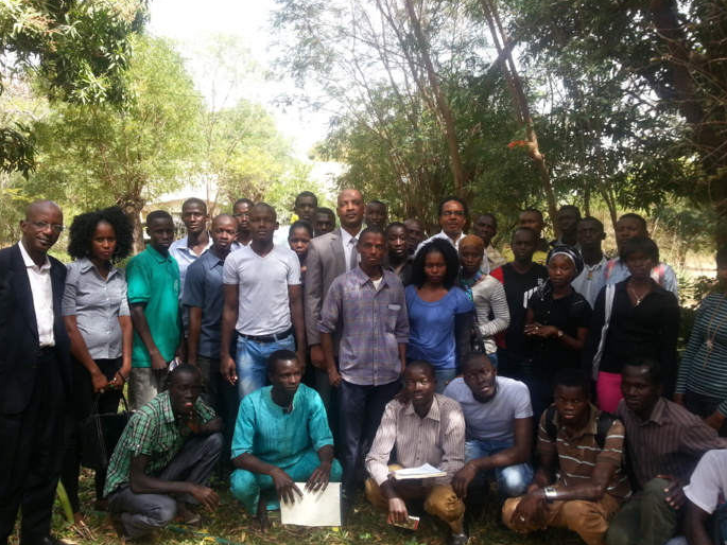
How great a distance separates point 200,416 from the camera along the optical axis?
4.09 m

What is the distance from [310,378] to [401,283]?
3.89ft

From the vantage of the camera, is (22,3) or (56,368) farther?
(22,3)

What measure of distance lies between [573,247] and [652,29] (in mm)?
3299

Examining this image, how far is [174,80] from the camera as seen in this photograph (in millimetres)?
21367

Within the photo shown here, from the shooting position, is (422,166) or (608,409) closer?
(608,409)

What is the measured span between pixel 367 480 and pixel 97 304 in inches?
84.2

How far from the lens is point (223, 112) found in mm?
40593

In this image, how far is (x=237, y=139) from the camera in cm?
3900

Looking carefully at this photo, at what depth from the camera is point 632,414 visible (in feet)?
11.9

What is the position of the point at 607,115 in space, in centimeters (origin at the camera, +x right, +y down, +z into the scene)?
(264, -170, 658)

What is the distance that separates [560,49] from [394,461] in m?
5.26

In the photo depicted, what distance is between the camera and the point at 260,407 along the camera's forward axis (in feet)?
13.3

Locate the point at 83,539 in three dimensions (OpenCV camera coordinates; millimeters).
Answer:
(-1784, 1699, 3866)

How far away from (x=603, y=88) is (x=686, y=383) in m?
3.84

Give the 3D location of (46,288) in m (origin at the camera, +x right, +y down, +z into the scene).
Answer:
(-1.91, 0.10, 3.66)

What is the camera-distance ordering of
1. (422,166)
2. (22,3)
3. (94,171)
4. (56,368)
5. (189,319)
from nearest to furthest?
(56,368), (189,319), (22,3), (422,166), (94,171)

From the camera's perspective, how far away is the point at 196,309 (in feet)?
15.0

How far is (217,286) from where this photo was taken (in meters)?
4.62

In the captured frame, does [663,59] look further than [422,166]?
No

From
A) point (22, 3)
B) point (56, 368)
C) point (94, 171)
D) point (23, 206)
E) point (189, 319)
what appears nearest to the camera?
point (56, 368)

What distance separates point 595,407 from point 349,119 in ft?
47.7

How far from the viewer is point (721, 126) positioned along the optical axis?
5954 millimetres
